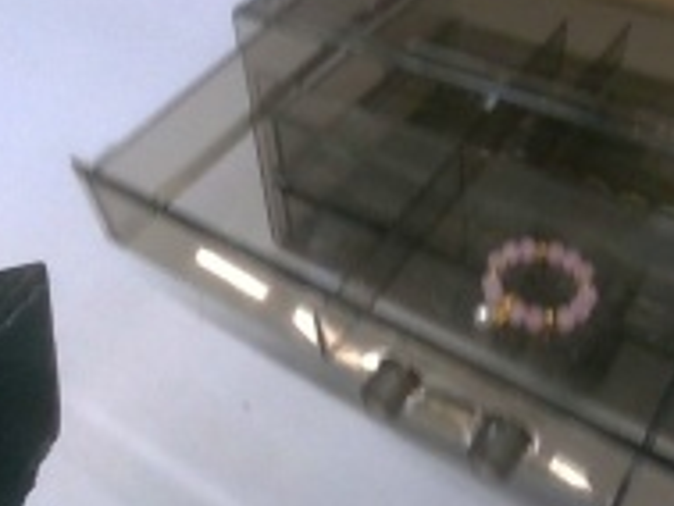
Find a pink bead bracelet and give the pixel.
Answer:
(540, 290)

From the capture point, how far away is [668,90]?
297mm

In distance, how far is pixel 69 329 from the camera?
0.948ft

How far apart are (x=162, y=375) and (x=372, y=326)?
0.131m

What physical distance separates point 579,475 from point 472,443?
22mm

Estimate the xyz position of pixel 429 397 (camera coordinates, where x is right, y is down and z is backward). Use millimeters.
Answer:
(19, 30, -160)

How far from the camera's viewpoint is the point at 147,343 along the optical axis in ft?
0.924

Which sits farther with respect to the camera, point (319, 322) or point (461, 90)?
point (461, 90)

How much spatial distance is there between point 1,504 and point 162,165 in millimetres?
151

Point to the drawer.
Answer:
(504, 347)

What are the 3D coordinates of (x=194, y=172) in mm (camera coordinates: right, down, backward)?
(-42, -24, -229)

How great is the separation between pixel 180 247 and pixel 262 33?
0.077 meters

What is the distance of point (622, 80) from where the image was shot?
305 mm

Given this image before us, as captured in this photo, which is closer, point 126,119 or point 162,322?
point 162,322

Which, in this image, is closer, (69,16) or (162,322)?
(162,322)

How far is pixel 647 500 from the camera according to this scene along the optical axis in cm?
14.4

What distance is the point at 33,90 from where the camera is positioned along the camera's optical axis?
1.311 feet

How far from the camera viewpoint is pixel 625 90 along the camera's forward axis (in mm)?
306

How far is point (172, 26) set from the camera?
0.432 m
